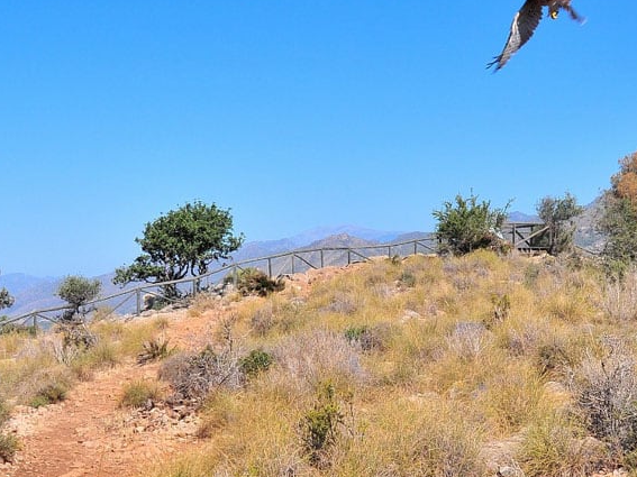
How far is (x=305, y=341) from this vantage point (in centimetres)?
1113

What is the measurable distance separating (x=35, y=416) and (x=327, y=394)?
15.5ft

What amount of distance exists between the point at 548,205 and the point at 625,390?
75.4ft

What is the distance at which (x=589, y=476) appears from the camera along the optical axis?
5812 millimetres

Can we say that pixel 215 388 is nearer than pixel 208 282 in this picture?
Yes

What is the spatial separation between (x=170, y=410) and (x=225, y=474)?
4.44m

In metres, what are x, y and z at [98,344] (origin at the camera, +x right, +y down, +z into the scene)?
(-3.93, 1.97, 14.79)

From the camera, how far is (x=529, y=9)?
3289 mm

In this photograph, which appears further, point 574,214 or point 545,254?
point 574,214

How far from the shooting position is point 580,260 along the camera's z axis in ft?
55.9

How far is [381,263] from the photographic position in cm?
2349

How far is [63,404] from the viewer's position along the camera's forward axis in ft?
38.5

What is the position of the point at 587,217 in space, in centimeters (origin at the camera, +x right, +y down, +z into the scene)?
(999, -83, 2648)

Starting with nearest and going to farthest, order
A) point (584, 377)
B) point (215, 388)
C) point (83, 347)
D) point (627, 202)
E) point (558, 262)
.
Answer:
point (584, 377)
point (215, 388)
point (83, 347)
point (558, 262)
point (627, 202)

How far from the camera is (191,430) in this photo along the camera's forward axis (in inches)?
371

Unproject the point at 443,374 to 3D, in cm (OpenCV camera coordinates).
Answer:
(153, 167, 894)

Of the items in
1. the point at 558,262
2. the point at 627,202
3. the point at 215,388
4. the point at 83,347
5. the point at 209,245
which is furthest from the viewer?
the point at 209,245

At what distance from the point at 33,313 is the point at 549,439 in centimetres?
1672

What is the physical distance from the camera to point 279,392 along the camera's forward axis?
29.9 ft

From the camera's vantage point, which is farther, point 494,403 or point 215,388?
point 215,388

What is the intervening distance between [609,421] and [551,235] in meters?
21.2

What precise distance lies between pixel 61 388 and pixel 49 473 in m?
3.22

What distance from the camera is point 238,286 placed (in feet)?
70.9
